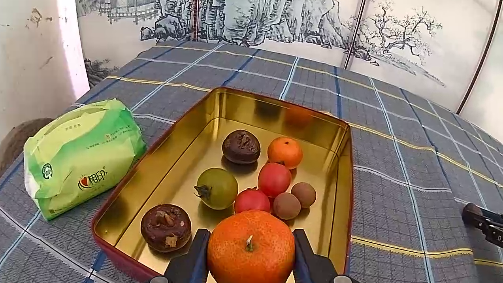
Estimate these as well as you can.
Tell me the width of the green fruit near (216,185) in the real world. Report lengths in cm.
roughly 3.7 centimeters
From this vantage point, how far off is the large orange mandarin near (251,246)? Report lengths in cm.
roughly 9.5 centimeters
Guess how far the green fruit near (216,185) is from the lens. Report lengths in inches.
roughly 8.1 inches
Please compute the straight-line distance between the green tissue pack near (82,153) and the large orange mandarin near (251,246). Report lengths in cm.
roughly 18.4 centimeters
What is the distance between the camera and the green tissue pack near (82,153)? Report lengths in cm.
roughly 18.4 centimeters
